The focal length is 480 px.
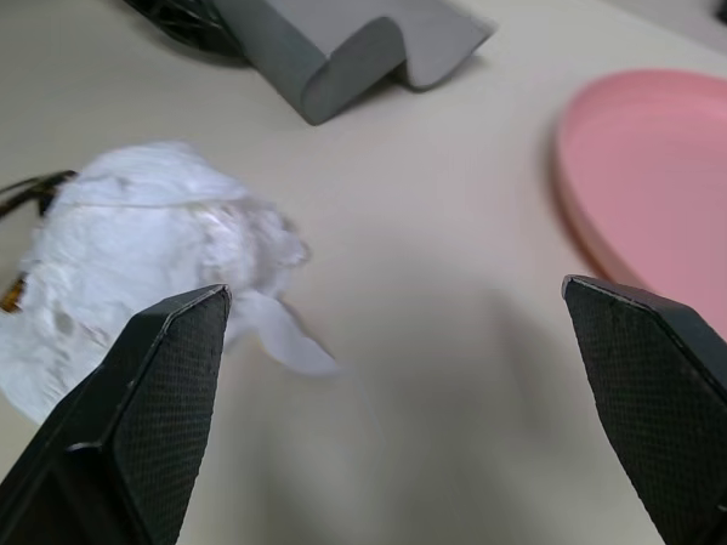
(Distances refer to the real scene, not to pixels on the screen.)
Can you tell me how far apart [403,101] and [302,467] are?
7.22 inches

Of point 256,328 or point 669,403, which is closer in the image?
point 669,403

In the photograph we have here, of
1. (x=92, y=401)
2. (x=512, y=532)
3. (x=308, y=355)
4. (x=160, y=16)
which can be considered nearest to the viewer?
(x=92, y=401)

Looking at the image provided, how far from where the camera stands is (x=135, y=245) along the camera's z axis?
128mm

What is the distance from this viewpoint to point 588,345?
9.4cm

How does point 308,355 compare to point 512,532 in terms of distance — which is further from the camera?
point 308,355

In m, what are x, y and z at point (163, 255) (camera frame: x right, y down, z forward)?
(-0.055, -0.005, 0.129)

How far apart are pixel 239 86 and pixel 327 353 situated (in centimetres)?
15.0

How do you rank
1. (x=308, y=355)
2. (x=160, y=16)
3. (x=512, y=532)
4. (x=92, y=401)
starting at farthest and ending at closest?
(x=160, y=16), (x=308, y=355), (x=512, y=532), (x=92, y=401)

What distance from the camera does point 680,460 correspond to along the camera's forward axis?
67mm

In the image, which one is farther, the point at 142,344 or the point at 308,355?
the point at 308,355

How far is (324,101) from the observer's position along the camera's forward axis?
220mm

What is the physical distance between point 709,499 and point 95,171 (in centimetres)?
15.1

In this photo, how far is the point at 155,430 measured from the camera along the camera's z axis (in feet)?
0.214

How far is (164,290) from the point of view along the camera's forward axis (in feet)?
0.420

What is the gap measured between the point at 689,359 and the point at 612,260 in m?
0.120

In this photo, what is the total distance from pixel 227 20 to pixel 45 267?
0.172 meters

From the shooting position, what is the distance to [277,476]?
12.0 cm

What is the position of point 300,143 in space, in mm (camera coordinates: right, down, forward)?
(-28, -57, 210)

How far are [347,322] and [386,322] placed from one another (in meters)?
0.013

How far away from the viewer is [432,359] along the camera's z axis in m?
0.151

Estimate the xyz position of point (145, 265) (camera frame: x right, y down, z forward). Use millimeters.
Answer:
(-59, -2, 128)

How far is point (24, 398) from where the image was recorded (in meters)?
0.126
